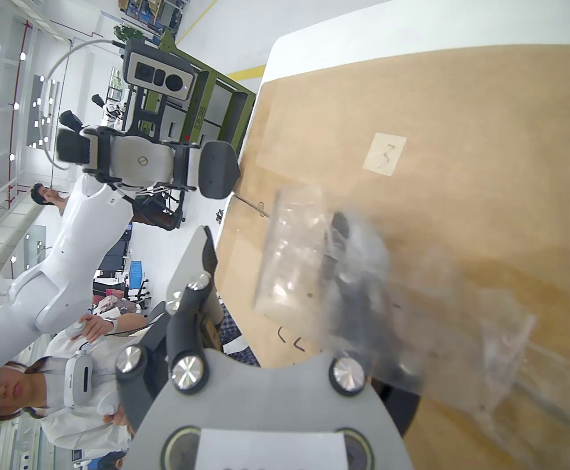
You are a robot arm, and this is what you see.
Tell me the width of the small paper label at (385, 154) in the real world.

0.7 inches

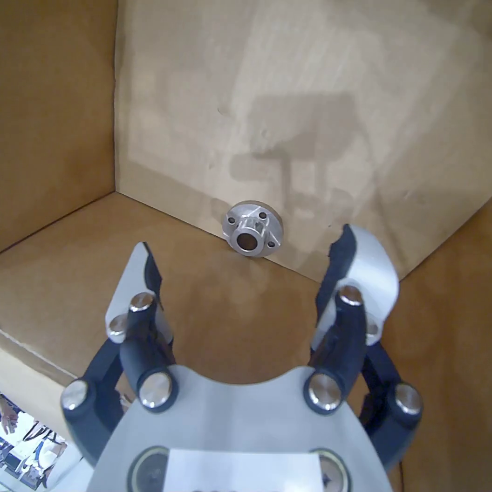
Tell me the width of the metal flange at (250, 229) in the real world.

2.2 inches

